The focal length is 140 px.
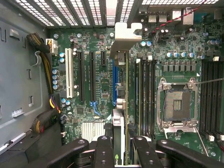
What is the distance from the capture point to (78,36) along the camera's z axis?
0.245m

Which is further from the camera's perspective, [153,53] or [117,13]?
[153,53]

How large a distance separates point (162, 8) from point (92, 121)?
226 millimetres

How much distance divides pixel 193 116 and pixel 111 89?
0.165m

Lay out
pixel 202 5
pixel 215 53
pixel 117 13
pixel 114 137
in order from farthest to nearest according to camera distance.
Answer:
pixel 215 53
pixel 202 5
pixel 117 13
pixel 114 137

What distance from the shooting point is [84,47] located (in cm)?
24.8

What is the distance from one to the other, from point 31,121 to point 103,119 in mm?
117

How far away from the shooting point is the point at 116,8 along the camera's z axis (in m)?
0.175

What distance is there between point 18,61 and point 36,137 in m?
0.099

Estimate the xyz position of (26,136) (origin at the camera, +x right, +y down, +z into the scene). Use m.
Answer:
(-0.110, 0.066, 0.177)

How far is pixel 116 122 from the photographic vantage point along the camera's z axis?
13.8cm

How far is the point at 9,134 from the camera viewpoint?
0.154 meters

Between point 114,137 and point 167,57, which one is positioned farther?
point 167,57

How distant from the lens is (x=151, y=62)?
24.2 centimetres

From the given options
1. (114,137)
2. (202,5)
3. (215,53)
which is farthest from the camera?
(215,53)

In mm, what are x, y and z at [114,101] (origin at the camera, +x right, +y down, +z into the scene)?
(5, 29, 245)

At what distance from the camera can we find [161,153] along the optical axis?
94 millimetres

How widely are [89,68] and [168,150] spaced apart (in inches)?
7.57

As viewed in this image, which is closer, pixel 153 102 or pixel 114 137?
pixel 114 137

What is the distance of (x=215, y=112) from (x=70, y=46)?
298mm

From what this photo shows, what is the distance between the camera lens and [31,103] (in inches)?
7.79

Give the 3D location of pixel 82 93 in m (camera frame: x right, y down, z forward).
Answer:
(-0.052, 0.014, 0.248)

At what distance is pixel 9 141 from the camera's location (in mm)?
153
